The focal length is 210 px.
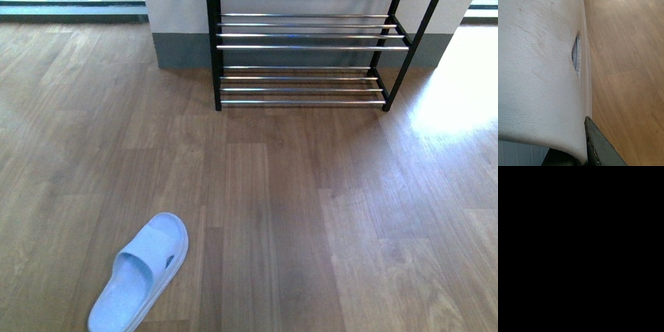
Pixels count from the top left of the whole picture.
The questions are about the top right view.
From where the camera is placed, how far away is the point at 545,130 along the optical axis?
0.215 feet

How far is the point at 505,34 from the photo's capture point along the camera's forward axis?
0.07 metres

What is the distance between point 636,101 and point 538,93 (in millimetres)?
507

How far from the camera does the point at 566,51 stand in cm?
8.5

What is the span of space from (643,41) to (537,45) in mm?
605

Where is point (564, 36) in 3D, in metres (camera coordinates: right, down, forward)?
(-0.007, -0.019, 0.086)

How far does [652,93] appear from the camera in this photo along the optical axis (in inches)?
22.21

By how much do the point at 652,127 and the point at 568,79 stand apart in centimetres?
48.7

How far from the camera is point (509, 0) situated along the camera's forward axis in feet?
0.27

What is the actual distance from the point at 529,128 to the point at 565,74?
1.03 inches

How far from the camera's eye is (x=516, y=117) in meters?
0.06

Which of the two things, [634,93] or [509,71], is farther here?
[634,93]

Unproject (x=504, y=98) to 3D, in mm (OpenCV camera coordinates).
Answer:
(-24, 5, 65)

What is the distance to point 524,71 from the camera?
0.232ft

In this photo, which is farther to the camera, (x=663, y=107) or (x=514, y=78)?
(x=663, y=107)

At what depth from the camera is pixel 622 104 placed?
0.55 meters

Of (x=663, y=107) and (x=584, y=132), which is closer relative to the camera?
(x=584, y=132)
